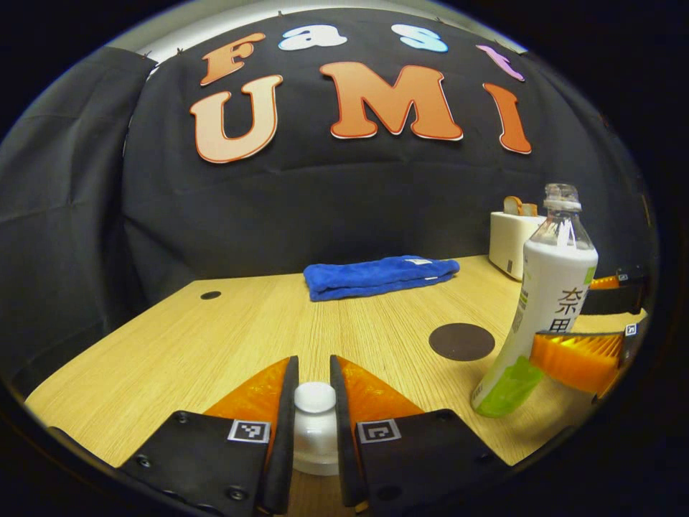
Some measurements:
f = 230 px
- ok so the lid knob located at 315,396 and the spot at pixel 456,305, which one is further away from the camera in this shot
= spot at pixel 456,305
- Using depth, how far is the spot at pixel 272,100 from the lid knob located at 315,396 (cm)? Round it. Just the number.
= 77
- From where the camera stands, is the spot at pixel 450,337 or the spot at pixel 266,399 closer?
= spot at pixel 266,399
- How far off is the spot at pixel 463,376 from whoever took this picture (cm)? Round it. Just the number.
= 22
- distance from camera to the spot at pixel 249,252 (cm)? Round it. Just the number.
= 65
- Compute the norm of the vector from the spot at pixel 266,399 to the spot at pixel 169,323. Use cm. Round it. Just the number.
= 45
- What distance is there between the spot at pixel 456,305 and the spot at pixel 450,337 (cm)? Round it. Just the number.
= 11
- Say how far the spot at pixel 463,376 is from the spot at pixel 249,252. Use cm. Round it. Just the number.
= 64
